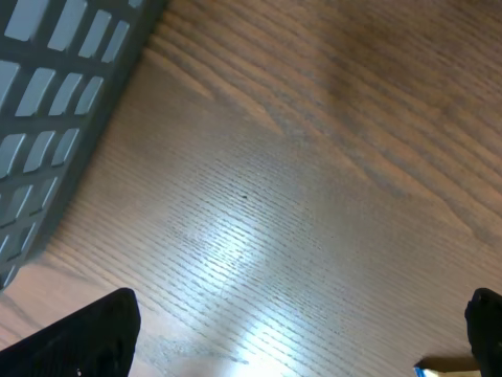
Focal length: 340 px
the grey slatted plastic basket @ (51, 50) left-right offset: 4.4 in to the left
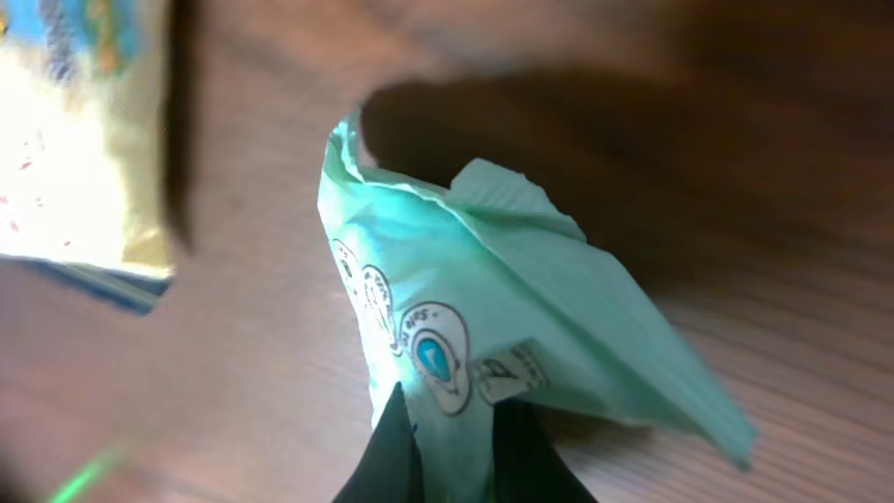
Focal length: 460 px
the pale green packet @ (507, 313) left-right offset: 0.4 in to the right
